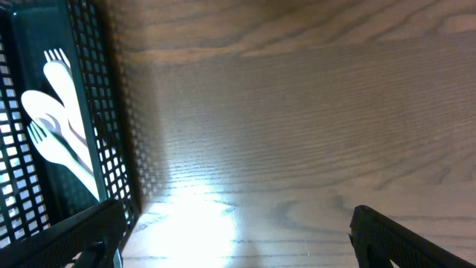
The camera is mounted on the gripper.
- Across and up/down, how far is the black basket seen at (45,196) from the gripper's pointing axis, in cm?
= left by 22.6; down by 11.4
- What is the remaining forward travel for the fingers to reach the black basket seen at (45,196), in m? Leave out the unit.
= 0.152
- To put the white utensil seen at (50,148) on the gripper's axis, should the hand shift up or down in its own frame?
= down
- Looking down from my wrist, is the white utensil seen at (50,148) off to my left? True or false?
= True.
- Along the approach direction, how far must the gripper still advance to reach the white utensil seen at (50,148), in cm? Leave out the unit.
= 15.7
